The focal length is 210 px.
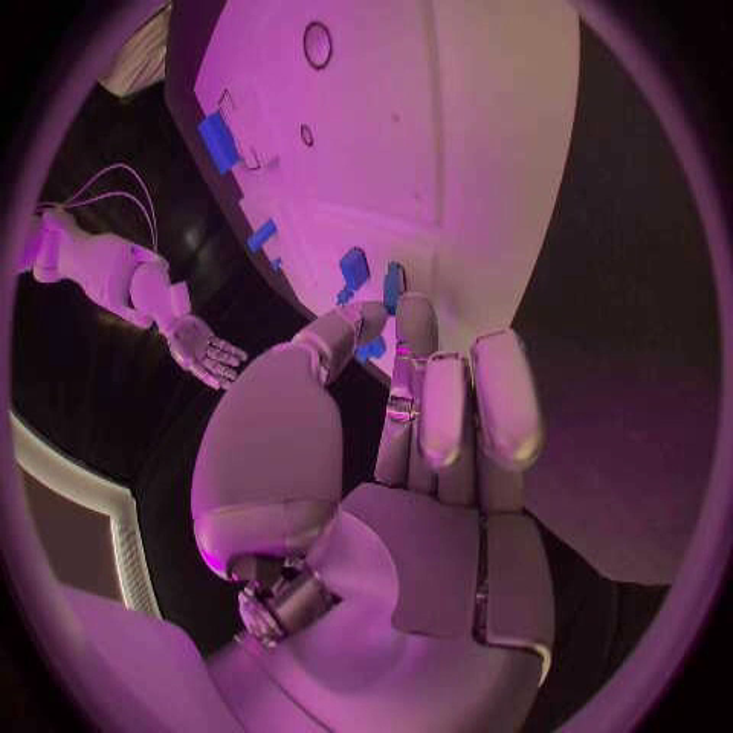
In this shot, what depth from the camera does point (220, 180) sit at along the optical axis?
28.1cm

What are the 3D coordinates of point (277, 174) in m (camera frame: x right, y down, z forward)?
(-0.088, -0.148, 0.153)

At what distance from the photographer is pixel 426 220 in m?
0.094

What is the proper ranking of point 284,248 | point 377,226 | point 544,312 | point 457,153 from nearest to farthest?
point 457,153
point 544,312
point 377,226
point 284,248

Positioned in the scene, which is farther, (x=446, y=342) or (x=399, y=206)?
(x=446, y=342)

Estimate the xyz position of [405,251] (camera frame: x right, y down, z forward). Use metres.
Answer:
(0.023, -0.057, 0.119)

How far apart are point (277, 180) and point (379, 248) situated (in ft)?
0.430

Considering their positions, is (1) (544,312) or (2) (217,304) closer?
(1) (544,312)

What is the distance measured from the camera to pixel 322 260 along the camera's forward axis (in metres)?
0.207

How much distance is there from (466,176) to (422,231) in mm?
37

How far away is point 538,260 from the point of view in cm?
7.0

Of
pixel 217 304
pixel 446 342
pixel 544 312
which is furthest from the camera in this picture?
pixel 217 304

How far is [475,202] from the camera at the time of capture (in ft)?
0.237

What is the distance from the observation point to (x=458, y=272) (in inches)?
4.09

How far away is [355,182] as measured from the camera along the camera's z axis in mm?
104

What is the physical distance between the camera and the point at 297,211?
173 mm

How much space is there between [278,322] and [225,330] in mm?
334

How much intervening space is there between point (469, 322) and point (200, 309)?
1.240 metres

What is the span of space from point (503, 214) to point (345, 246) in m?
0.122

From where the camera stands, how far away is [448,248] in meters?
0.098

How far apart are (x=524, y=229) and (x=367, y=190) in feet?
0.278

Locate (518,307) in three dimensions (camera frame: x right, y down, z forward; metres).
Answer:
(0.083, -0.026, 0.094)

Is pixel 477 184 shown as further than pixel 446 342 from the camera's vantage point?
No
